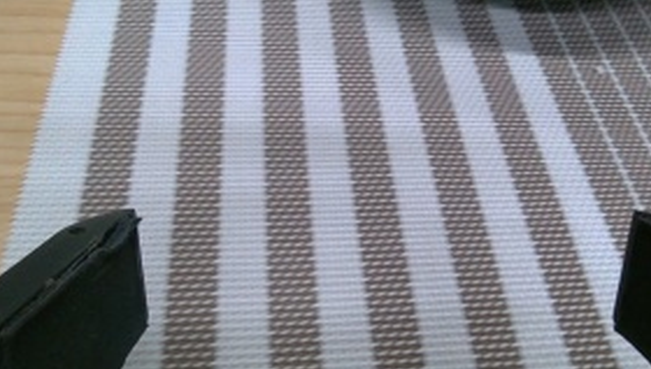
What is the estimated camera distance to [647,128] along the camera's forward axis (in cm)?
15.4

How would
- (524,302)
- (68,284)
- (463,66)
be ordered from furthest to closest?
1. (463,66)
2. (524,302)
3. (68,284)

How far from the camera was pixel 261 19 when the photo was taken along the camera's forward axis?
0.546ft

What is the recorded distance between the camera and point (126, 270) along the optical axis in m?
0.079

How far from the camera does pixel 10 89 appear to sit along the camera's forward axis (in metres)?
0.143

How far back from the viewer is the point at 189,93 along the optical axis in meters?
0.147

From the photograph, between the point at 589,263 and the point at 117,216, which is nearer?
the point at 117,216

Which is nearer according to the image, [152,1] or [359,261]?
[359,261]

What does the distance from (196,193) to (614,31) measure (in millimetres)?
156

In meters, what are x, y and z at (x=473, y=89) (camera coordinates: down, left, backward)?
(-0.030, -0.046, -0.158)

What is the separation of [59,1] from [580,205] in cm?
17.0

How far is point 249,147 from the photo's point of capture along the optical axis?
0.454 feet

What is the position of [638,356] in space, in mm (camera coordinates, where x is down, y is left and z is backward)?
(40, -73, -114)

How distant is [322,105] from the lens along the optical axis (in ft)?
0.487

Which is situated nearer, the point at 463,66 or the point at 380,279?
the point at 380,279

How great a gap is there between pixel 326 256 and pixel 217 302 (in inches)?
1.09

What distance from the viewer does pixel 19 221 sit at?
122 mm

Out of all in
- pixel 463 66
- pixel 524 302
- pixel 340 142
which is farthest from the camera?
pixel 463 66

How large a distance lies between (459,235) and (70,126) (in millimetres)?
107

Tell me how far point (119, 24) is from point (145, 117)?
1.55 inches

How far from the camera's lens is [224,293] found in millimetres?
115

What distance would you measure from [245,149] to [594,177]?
0.099 meters

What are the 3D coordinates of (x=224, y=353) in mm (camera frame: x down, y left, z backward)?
(37, 22, -108)
